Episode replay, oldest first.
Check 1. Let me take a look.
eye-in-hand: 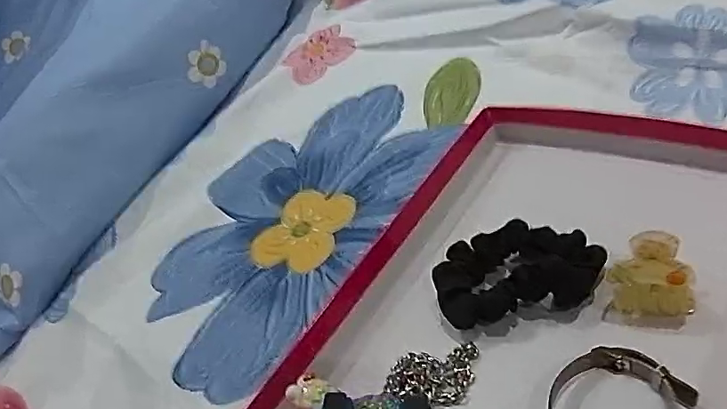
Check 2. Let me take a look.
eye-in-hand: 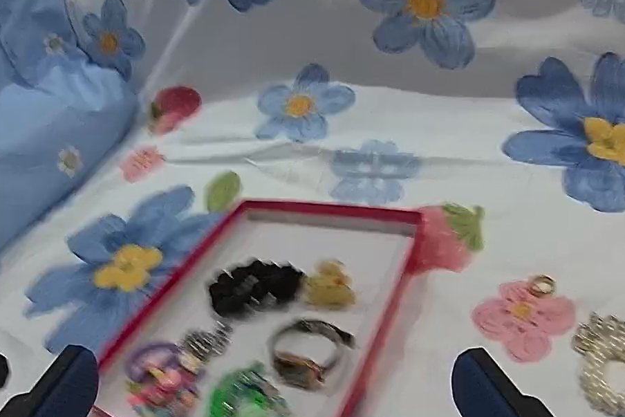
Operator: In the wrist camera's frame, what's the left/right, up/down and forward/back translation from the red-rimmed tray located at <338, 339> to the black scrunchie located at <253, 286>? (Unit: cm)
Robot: left by 6.7 centimetres, up by 3.3 centimetres and forward by 5.9 centimetres
